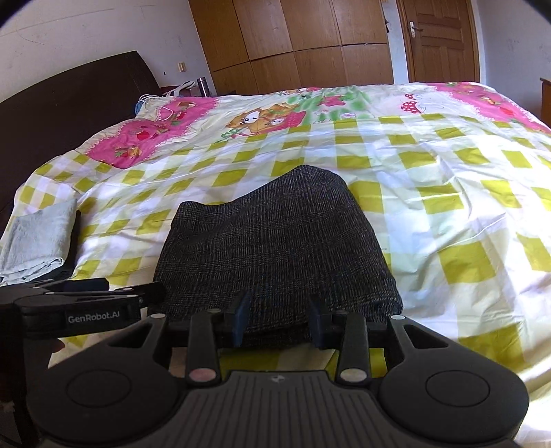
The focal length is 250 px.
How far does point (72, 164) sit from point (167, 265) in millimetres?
779

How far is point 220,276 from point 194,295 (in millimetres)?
30

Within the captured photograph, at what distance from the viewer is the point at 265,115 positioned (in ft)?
2.599

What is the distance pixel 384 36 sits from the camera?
5.057ft

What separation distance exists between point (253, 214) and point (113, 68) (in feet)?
4.975

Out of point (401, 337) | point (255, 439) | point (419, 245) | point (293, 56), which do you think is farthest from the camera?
point (293, 56)

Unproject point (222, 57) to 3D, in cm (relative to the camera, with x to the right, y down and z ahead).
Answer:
(-52.5, -174.7, 197.9)

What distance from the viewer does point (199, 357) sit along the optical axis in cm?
6.3

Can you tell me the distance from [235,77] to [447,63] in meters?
2.275

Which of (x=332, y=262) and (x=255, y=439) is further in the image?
(x=332, y=262)

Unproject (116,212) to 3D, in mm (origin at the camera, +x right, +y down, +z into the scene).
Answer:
(-352, -58, 484)

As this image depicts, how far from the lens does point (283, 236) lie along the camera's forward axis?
0.806ft

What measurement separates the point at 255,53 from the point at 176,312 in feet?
8.060

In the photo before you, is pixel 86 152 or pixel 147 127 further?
pixel 147 127

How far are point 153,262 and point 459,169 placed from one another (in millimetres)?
463

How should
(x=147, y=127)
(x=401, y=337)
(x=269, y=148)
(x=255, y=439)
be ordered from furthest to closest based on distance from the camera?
(x=147, y=127) > (x=269, y=148) > (x=401, y=337) > (x=255, y=439)

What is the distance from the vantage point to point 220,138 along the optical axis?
2.335 feet

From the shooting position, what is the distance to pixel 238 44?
1.868 meters

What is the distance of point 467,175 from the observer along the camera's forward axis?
0.294m

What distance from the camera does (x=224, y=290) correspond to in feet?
0.691

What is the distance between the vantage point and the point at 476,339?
0.475 feet

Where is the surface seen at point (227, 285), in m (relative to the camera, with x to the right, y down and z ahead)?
(-0.043, 0.039, 0.215)
